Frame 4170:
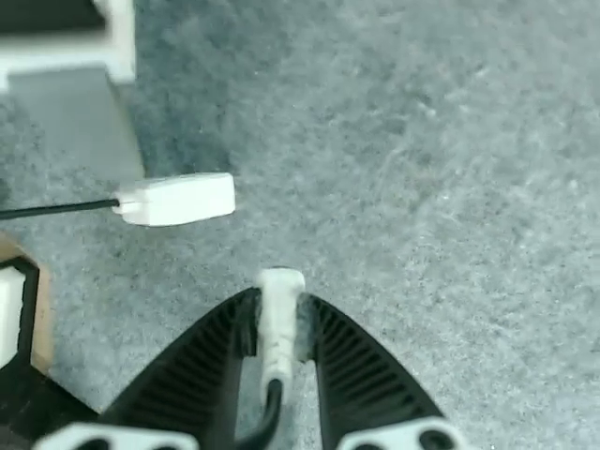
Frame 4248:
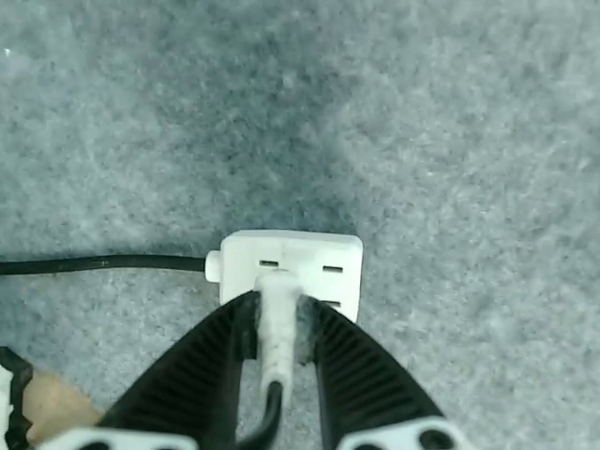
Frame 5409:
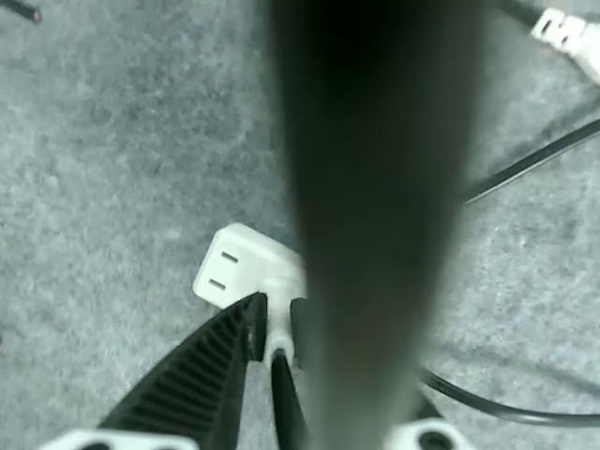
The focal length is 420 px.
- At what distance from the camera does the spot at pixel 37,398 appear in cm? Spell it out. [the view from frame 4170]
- twenty-four centimetres
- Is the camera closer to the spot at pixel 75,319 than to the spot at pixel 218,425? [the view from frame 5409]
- no
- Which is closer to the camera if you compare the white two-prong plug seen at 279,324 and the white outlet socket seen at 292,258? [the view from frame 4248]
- the white two-prong plug
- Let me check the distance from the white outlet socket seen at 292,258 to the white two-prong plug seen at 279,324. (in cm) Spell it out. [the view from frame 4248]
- three centimetres
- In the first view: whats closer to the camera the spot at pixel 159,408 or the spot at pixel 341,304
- the spot at pixel 159,408
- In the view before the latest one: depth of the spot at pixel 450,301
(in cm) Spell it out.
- sixteen centimetres
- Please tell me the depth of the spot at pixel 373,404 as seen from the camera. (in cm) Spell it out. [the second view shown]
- nine centimetres
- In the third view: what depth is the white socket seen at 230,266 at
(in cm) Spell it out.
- seventeen centimetres
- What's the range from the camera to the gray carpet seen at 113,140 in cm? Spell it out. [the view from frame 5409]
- seventeen centimetres
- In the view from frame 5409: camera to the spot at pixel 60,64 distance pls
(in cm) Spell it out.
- seventeen centimetres
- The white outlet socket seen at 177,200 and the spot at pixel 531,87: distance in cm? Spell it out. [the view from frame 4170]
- nineteen centimetres
